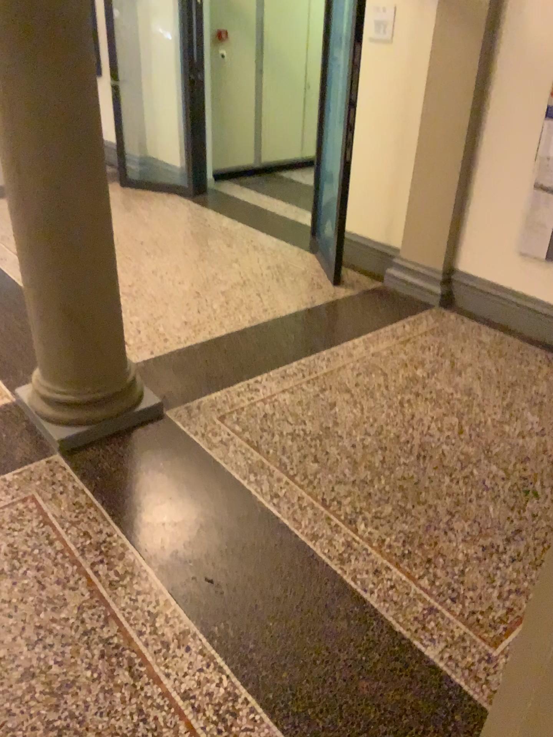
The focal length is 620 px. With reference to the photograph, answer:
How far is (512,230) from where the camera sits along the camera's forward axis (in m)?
3.81

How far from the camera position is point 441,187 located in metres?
4.07

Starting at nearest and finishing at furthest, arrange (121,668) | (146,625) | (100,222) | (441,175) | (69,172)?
(121,668) → (146,625) → (69,172) → (100,222) → (441,175)

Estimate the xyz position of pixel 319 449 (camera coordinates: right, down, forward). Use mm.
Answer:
(203, 405, 2818)

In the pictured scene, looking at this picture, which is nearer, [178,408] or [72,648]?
[72,648]

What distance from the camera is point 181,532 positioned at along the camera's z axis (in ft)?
7.73

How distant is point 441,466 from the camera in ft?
8.95

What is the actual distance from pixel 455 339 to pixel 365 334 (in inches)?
22.0

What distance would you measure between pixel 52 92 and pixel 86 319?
0.91 meters

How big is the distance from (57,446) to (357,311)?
2.22m

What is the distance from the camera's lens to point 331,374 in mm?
3420

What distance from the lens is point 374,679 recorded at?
1843mm

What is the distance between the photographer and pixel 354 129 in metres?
4.57

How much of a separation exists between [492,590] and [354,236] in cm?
330

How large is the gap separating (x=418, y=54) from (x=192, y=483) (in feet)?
10.1

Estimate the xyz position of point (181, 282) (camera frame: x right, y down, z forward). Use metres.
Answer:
(-0.70, -0.58, 4.57)

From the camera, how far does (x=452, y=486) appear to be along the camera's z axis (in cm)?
261

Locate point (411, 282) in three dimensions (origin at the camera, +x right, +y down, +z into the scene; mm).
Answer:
(978, -562, 4418)

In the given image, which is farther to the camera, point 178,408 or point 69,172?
point 178,408

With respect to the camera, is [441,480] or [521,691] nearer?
[521,691]

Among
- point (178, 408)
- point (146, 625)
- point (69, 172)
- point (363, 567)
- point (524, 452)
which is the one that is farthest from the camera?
point (178, 408)

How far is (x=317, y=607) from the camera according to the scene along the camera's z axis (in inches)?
81.8

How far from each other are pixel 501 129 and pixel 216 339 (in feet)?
6.98
